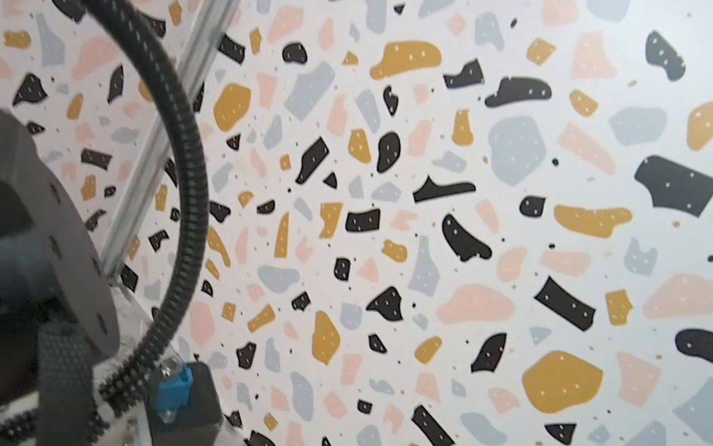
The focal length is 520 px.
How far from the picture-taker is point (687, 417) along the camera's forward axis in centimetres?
52.4

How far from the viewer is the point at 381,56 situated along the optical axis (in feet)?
2.120

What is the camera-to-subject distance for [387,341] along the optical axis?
2.076 ft

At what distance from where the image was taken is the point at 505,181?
0.591 meters

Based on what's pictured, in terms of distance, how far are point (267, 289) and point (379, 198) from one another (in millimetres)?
189

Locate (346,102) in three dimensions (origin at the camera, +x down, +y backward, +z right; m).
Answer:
(-0.130, -0.662, -0.020)

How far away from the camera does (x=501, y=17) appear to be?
0.601m

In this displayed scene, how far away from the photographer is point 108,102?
2.214ft

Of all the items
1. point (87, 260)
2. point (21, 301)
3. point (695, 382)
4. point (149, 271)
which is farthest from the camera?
point (149, 271)

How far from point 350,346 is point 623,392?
0.267 m

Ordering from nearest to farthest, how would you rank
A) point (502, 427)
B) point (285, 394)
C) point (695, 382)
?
point (695, 382), point (502, 427), point (285, 394)

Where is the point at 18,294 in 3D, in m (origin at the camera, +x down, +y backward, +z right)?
(0.014, -0.103, -0.076)

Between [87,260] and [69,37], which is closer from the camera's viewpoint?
[87,260]

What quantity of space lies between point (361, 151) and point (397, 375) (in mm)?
249

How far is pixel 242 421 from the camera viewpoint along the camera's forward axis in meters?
0.713

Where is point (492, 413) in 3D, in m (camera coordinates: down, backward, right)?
(0.189, -0.584, 0.136)

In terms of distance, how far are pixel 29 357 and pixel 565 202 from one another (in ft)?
1.751

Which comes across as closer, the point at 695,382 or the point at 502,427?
the point at 695,382

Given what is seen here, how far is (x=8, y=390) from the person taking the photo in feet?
0.355

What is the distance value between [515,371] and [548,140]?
21.4cm

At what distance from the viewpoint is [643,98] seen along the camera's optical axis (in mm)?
552

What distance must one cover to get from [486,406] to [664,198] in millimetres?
236
